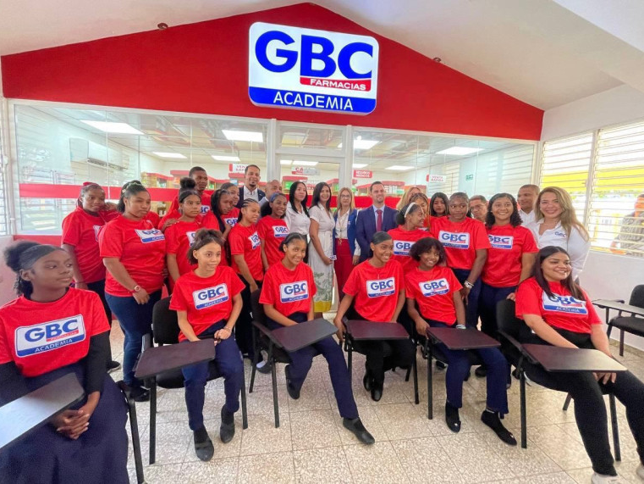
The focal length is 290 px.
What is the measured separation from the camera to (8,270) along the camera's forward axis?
346 cm

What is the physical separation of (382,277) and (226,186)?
1.82m

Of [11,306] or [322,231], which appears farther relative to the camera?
[322,231]

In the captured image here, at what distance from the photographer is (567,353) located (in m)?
1.82

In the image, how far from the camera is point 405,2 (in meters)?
3.49

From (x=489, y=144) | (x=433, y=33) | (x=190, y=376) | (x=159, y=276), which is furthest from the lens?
(x=489, y=144)

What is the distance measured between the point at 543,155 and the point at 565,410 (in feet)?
13.5

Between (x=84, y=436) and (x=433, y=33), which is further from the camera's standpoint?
(x=433, y=33)

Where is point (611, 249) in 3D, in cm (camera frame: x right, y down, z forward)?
(379, 10, 390)

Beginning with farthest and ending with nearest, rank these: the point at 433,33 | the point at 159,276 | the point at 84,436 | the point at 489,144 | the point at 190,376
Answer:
1. the point at 489,144
2. the point at 433,33
3. the point at 159,276
4. the point at 190,376
5. the point at 84,436

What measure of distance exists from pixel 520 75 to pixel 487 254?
3102 millimetres

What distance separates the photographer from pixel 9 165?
3555 millimetres

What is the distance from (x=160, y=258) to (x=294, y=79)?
8.37 feet

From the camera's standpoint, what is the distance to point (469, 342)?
6.65ft

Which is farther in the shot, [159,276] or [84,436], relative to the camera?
[159,276]

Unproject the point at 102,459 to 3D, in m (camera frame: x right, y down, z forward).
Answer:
(-1.01, 1.00, 1.32)

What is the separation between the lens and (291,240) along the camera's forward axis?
8.01ft

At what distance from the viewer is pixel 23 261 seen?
1.40 metres

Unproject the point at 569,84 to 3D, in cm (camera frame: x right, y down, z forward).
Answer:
(336, -214, 402)

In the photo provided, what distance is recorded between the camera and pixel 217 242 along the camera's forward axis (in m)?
2.17

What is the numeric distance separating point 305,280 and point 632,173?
4.37 meters

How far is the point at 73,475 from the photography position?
122 centimetres

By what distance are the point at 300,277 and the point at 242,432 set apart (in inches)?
47.5
